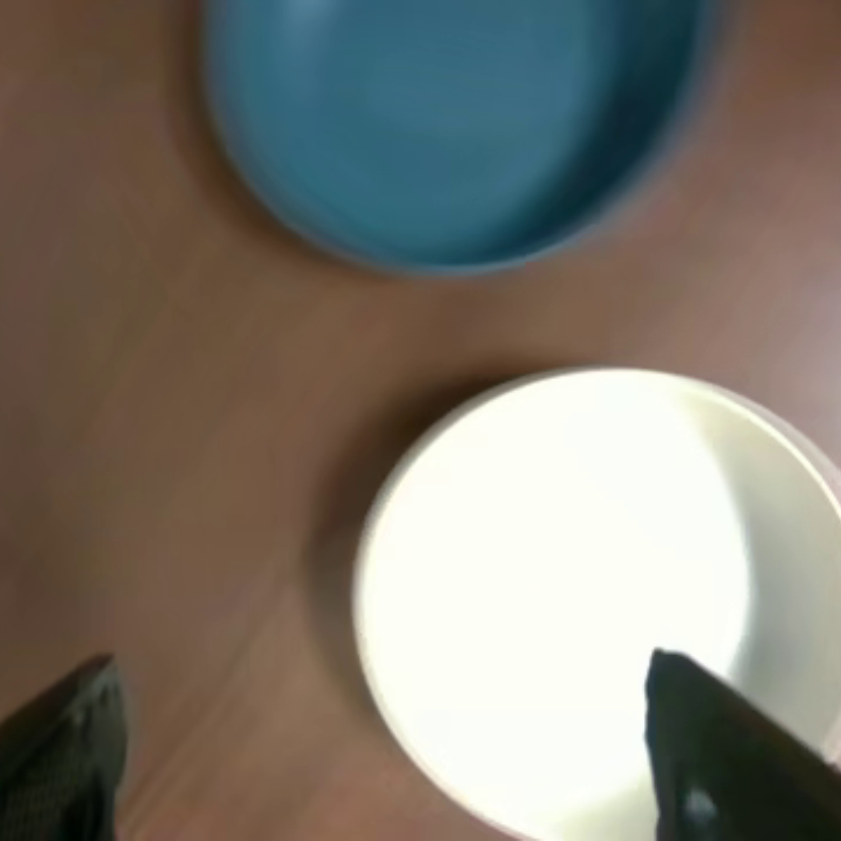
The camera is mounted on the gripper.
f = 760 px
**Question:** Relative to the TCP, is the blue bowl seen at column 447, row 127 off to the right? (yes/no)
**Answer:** yes

